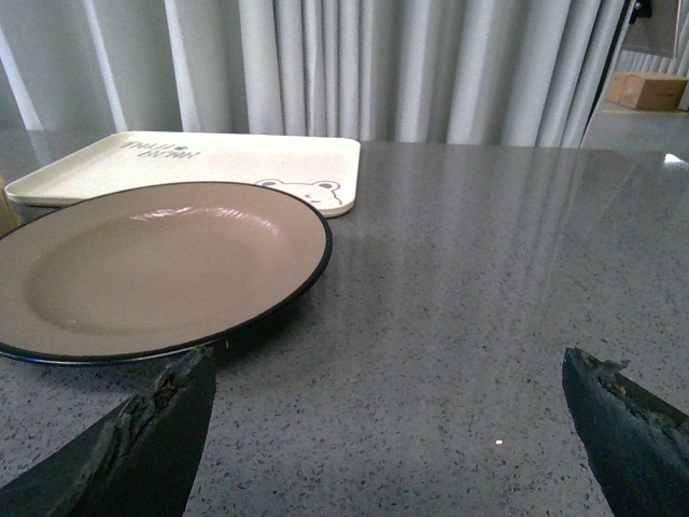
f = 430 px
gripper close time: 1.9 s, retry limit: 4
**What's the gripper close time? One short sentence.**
The gripper close time is 1.9 s.

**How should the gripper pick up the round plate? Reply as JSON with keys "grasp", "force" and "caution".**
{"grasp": "pinch the rim with one finger above and one below", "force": "gentle but firm", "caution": "keep it level and avoid knocking the tray behind it"}

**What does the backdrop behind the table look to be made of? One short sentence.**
It seems to be pleated fabric, like a curtain.

**What's the depth of the plate at (152, 264) in this frame? [metres]**
0.327 m.

**How far off is the tray at (195, 166) from whoever took this picture? [metres]**
0.578 m.

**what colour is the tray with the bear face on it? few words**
Cream or off-white.

**What distance is the grey speckled table at (484, 270) from the camera at? [metres]**
0.361 m.

